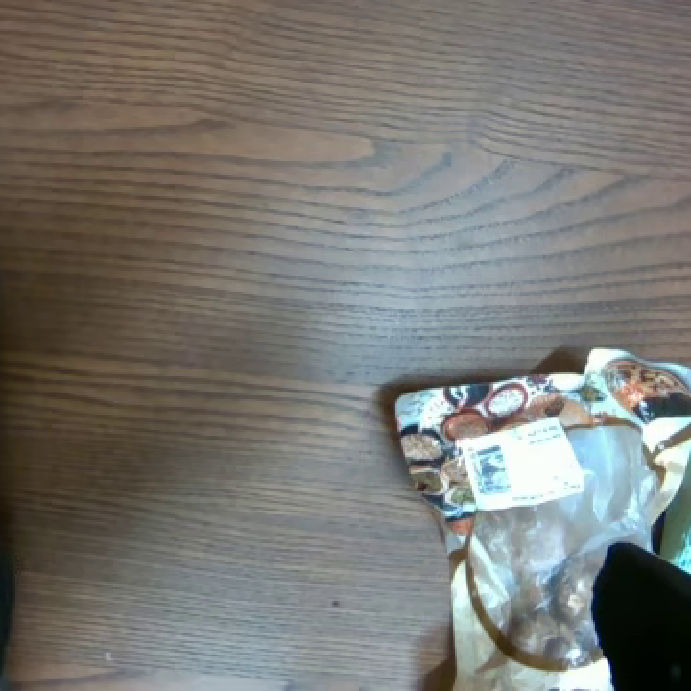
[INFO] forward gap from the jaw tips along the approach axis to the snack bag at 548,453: 17 centimeters.
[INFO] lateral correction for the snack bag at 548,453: Right.
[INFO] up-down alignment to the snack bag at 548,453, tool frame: Down by 10 centimeters.
